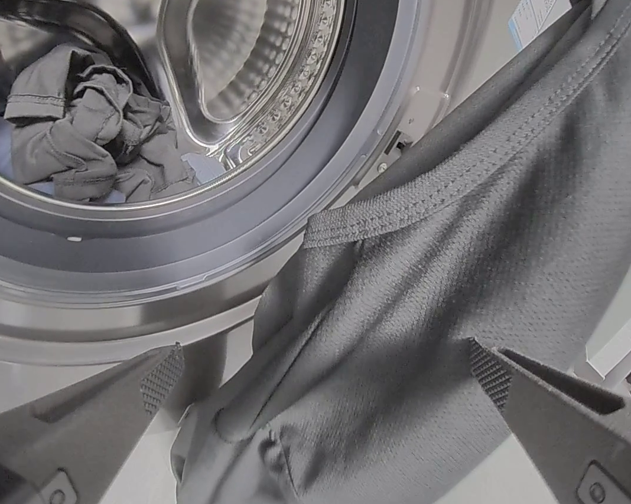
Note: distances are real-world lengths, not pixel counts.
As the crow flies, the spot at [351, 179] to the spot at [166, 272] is 147 millimeters.
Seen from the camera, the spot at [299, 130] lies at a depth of 230 millimeters.
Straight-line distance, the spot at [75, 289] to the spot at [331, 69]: 232 millimeters.
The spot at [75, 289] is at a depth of 164 millimeters.
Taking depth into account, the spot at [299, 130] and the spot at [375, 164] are 67 millimeters apart.
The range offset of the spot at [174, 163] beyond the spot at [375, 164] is 97 millimeters.
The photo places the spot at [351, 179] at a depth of 222 millimeters.
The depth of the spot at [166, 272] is 198 millimeters.
